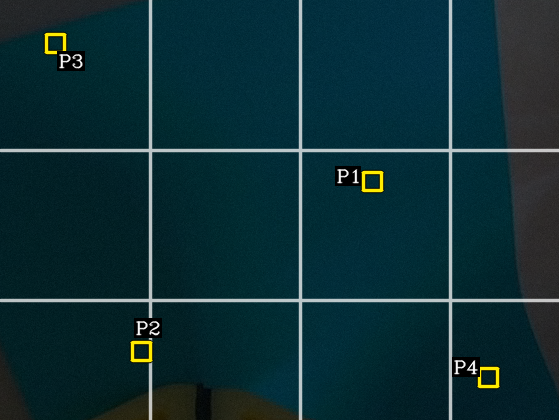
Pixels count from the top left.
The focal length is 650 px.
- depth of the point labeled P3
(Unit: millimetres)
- It's roughly 78 mm from the lens.
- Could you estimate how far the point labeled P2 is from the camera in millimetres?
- It's 97 mm away.
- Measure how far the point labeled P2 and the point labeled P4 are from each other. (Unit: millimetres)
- Just about 84 mm.
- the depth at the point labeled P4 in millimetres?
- Somewhere near 147 mm.
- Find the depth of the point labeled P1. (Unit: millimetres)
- Somewhere near 114 mm.
